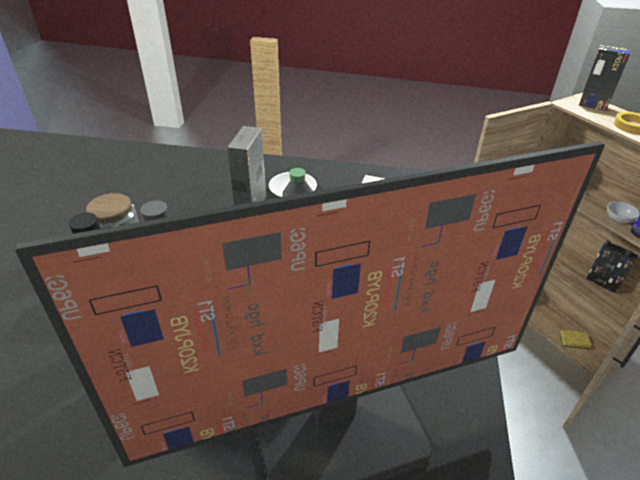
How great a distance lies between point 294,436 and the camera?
66.2 cm

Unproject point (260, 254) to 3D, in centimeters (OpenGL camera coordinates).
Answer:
(-5.2, -1.3, -43.0)

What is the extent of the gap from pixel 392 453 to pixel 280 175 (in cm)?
68.6

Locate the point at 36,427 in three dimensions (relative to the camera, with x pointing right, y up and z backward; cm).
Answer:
(-39.2, -26.0, -67.6)

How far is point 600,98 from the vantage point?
1530mm

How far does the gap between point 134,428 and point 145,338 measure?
0.463 feet

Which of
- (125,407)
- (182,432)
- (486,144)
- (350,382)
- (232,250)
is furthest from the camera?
(486,144)

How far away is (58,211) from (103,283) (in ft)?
2.55

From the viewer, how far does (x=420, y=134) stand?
3.25 meters

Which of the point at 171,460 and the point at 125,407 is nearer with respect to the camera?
the point at 125,407

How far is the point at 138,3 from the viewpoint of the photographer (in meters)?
2.79

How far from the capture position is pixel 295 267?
45.4 centimetres

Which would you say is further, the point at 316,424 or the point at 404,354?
the point at 316,424

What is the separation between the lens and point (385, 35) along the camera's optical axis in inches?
150.00

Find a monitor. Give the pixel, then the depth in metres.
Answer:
[308, 310], 0.498 metres

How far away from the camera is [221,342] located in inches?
19.08

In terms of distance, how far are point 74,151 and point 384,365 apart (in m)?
1.04

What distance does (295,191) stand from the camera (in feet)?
3.00
